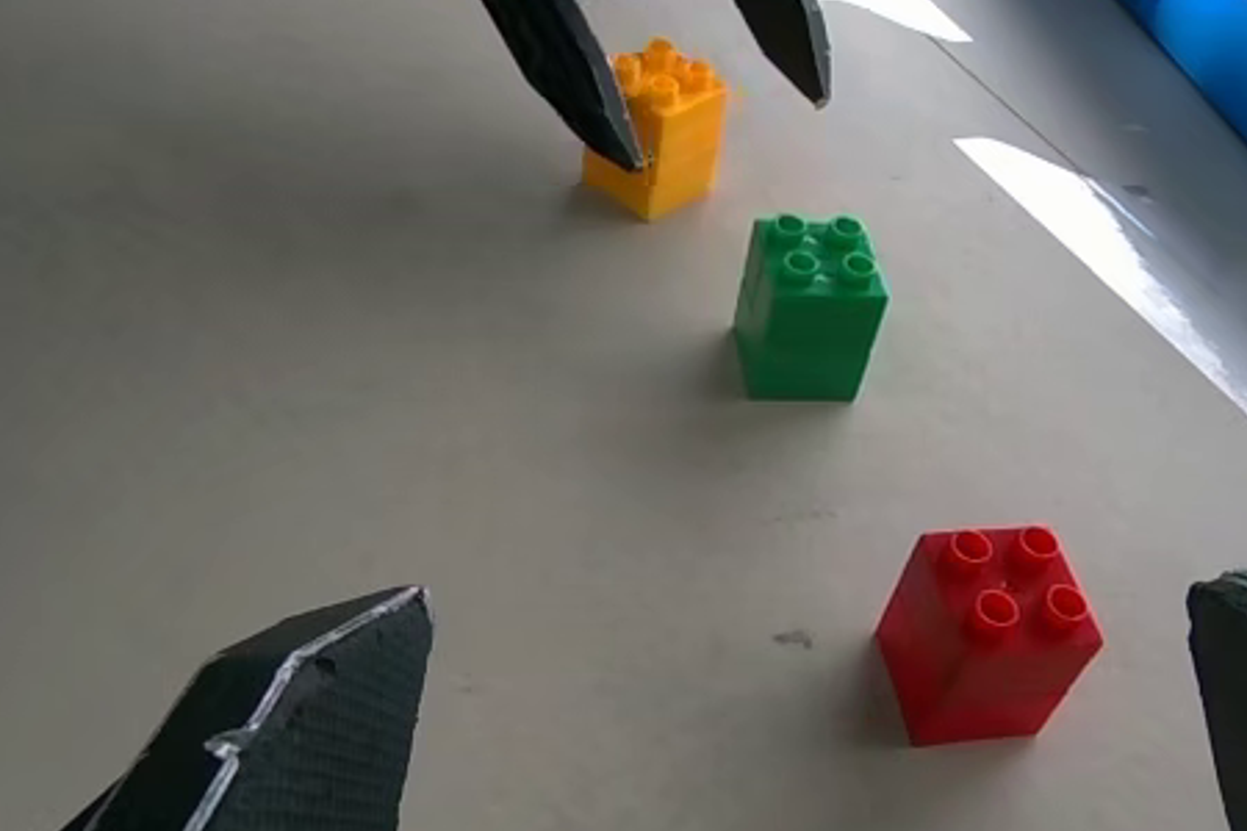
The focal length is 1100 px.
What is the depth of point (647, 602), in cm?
24.4
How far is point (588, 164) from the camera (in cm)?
34.2
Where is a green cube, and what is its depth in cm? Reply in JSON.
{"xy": [813, 300], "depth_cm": 27.3}
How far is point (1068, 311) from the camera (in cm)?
34.1
